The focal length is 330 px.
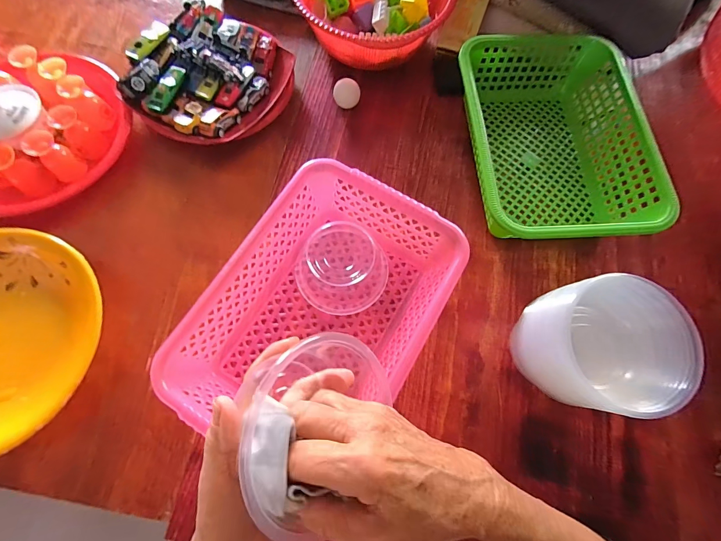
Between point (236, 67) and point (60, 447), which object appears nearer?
point (60, 447)

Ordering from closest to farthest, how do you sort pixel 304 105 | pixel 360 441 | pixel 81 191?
pixel 360 441
pixel 81 191
pixel 304 105

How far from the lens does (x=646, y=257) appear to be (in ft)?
1.434

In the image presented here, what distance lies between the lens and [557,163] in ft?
1.581

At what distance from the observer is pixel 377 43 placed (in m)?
0.465

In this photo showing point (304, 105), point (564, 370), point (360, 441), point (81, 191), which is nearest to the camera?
point (360, 441)

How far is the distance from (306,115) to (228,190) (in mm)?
167

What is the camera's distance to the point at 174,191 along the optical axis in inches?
17.47

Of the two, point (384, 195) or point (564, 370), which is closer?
point (564, 370)

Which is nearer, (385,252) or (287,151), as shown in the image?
(385,252)

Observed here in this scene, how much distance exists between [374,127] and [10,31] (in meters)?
0.603

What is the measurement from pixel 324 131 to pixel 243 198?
0.517 ft

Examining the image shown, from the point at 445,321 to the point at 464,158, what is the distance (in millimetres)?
245

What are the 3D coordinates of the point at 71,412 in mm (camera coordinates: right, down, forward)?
(-322, 158, 369)

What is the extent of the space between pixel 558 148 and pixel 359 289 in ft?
1.196

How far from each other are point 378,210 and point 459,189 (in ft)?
0.470

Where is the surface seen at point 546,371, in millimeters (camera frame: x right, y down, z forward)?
(175, 95, 312)

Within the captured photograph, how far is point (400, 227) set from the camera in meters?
0.404

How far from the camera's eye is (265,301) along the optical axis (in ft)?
1.348

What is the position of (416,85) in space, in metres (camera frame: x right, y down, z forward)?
(0.087, -0.289, 0.518)

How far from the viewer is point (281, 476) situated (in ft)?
0.582

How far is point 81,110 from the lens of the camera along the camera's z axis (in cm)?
44.7

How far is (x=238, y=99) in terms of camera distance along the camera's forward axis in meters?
0.456
